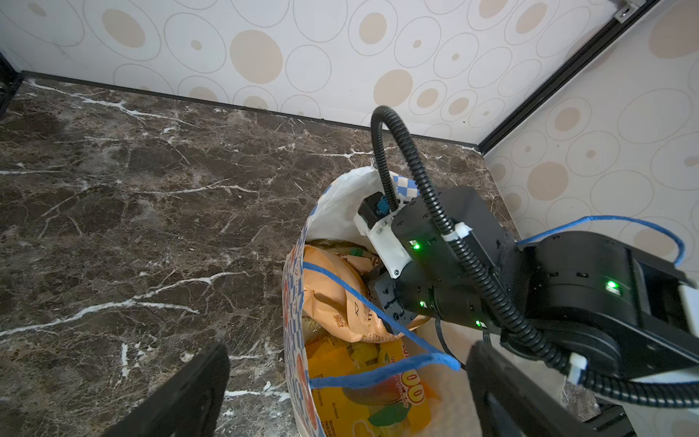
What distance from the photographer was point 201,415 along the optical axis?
0.264ft

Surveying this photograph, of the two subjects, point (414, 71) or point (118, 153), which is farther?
point (414, 71)

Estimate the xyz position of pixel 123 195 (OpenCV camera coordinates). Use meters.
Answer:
(-0.371, -0.037, 0.406)

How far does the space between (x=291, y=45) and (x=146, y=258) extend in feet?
1.508

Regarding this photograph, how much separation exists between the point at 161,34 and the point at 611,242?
685 millimetres

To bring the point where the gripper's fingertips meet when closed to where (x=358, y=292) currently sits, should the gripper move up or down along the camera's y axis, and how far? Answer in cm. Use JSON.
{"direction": "down", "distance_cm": 3.2}

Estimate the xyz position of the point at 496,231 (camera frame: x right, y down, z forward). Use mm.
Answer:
(116, 9, 189)

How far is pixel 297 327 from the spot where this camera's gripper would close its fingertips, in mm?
95

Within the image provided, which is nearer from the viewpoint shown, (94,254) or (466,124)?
(94,254)

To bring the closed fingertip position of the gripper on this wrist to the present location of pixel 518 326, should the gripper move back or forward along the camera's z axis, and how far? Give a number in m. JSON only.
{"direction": "forward", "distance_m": 0.065}

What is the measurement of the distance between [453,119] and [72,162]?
0.883 m

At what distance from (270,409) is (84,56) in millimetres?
671

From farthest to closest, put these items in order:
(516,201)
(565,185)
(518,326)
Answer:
(516,201) → (565,185) → (518,326)

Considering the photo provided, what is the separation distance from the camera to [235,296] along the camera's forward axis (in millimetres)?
396

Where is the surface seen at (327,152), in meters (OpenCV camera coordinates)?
(-0.048, -0.151, 0.598)

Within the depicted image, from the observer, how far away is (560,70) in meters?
0.658

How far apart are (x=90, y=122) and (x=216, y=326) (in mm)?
418

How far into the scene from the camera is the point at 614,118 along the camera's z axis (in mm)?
579

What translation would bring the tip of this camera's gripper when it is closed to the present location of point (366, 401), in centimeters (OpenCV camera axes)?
(2.5, 16.1, 20.9)

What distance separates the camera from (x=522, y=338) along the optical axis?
16.1cm

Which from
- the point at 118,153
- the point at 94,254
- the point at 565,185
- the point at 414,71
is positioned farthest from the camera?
the point at 565,185

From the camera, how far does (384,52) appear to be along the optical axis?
0.556m

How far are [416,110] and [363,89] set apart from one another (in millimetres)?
185

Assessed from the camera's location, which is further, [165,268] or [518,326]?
[165,268]

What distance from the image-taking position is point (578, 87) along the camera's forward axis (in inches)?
25.36

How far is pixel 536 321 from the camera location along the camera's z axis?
0.164m

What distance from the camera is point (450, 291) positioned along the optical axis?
0.726 ft
